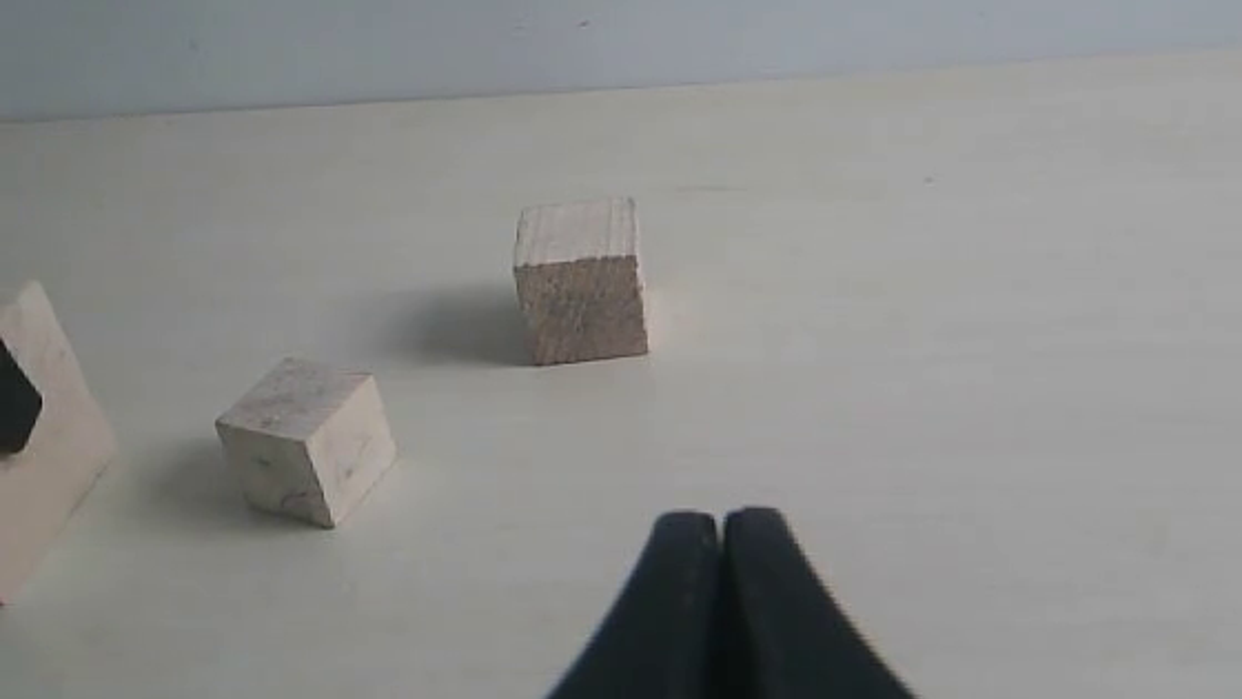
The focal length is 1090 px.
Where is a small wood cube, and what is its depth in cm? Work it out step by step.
Pixel: (307, 440)
Endpoints: (247, 500), (374, 383)
Size in pixels = sqrt((374 - 247)^2 + (500 - 383)^2) = 173 px
Physical size ≈ 6.1 cm
Distance from the camera = focal length * physical size / size in pixels = 1090 * 6.1 / 173 = 38.4 cm
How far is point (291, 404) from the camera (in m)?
0.381
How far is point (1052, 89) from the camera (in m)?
0.638
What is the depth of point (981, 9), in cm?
66.1
